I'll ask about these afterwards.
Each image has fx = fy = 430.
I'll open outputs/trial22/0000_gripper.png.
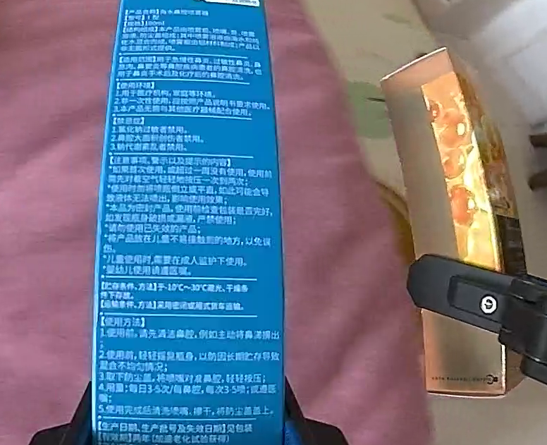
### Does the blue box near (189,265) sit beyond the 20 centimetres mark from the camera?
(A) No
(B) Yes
(A) No

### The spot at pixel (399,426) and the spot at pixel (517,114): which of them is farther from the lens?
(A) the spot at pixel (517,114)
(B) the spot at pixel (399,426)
(A) the spot at pixel (517,114)

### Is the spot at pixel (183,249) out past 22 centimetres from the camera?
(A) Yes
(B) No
(B) No

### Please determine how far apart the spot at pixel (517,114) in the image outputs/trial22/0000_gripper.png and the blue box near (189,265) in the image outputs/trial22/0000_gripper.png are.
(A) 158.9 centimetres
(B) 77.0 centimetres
(A) 158.9 centimetres

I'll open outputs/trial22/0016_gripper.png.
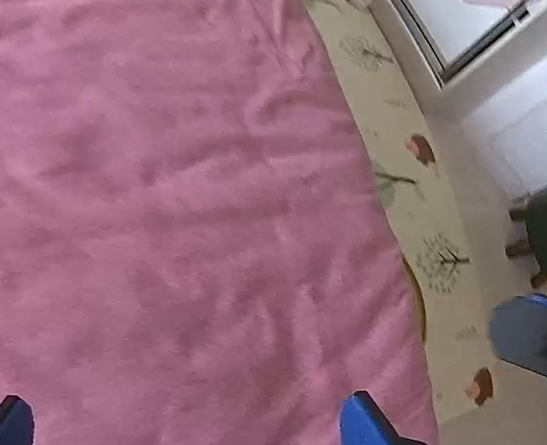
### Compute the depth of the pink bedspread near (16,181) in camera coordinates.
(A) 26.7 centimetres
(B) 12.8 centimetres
(A) 26.7 centimetres

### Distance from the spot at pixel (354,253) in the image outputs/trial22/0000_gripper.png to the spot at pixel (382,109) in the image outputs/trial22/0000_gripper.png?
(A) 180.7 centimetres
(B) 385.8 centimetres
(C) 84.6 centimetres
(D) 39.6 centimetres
(C) 84.6 centimetres

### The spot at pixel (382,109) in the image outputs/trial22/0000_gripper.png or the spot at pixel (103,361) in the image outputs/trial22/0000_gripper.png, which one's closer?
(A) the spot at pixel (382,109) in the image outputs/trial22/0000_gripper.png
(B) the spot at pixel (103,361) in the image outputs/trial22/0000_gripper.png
(B) the spot at pixel (103,361) in the image outputs/trial22/0000_gripper.png

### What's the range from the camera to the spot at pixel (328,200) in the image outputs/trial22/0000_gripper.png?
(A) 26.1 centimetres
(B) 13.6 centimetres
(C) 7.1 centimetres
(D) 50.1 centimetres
(A) 26.1 centimetres

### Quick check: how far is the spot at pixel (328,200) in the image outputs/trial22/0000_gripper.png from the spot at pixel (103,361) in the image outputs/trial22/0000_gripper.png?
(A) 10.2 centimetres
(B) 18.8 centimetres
(B) 18.8 centimetres

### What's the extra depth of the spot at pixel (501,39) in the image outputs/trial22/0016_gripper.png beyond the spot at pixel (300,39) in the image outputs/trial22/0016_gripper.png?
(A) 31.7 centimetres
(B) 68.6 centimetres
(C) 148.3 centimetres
(B) 68.6 centimetres

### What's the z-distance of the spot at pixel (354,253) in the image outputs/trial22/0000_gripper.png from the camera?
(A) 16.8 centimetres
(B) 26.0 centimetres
(B) 26.0 centimetres

